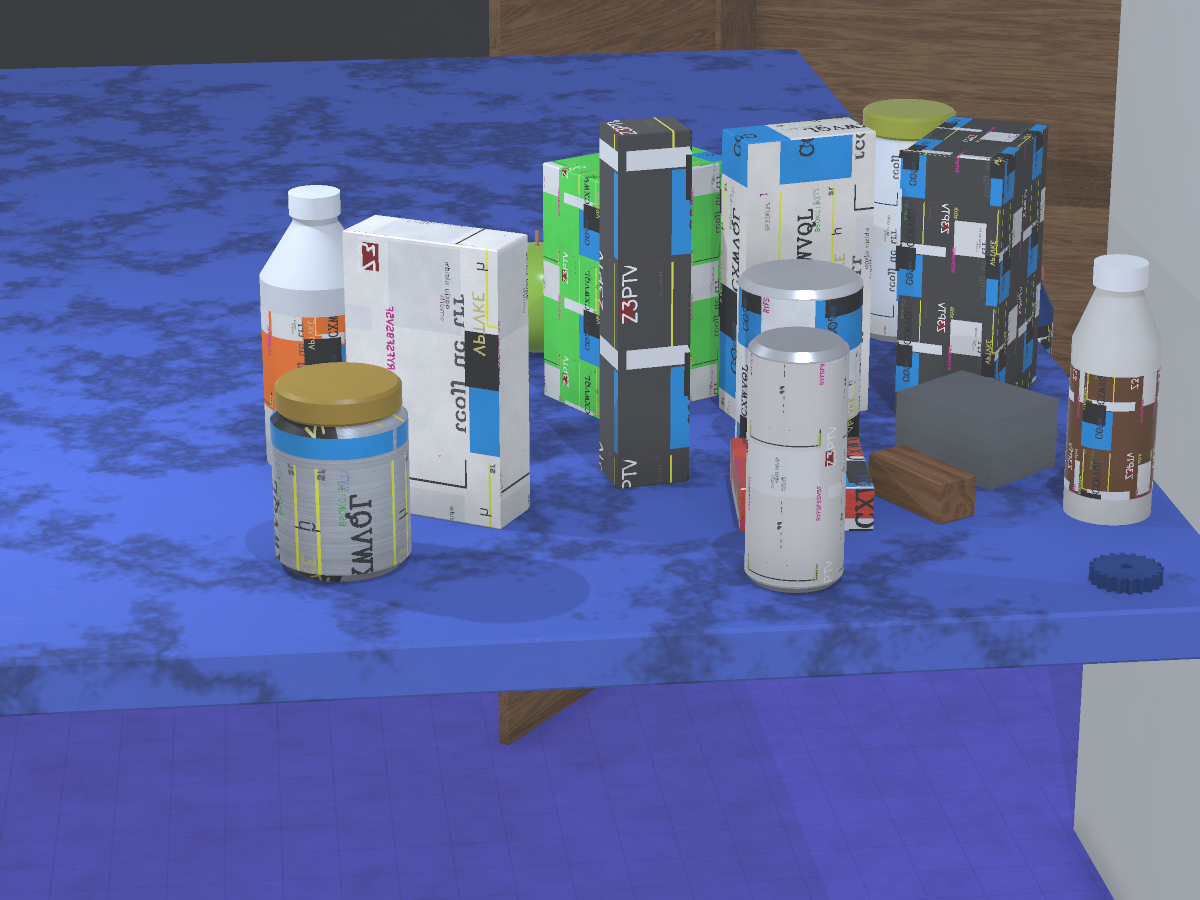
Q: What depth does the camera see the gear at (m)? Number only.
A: 1.60
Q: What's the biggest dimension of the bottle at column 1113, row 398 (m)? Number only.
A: 0.15
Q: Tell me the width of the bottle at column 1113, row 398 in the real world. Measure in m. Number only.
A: 0.05
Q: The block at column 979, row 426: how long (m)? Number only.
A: 0.10
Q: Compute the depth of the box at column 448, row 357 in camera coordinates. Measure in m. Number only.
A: 1.67
